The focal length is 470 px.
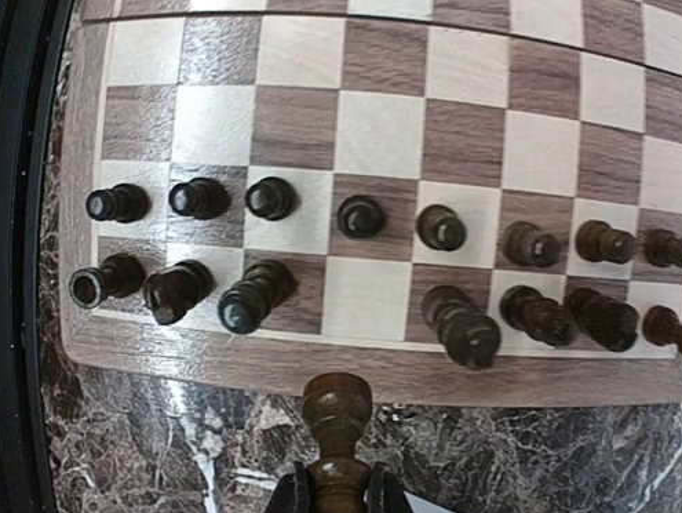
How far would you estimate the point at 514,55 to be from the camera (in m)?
0.16

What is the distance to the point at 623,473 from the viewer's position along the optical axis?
20.4 cm

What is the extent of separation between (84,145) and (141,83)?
0.111 feet

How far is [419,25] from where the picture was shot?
157mm

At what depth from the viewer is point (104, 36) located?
0.522 feet

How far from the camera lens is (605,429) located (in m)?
0.20

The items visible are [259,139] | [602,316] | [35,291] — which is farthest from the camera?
[35,291]

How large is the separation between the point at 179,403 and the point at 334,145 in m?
0.14

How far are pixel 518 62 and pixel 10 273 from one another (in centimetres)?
25.1

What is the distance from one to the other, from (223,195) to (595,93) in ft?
0.48

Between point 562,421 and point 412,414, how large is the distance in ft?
0.25

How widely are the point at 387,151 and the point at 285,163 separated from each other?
36 mm

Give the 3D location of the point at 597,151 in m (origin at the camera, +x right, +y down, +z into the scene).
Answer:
(0.099, -0.040, 0.161)

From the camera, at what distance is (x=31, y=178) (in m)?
0.19

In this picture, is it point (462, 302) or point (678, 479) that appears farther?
point (678, 479)

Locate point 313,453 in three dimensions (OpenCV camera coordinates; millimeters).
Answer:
(-13, 91, 206)

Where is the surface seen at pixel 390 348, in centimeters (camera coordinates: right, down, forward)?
(1.8, 3.4, 17.3)

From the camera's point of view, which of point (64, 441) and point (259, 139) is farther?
point (64, 441)

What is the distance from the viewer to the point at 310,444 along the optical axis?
0.673 ft

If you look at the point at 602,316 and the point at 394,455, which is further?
the point at 394,455

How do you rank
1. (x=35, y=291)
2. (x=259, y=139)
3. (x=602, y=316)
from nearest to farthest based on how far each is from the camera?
(x=602, y=316) → (x=259, y=139) → (x=35, y=291)

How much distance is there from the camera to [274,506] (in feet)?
0.25

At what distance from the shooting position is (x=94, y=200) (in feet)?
0.47
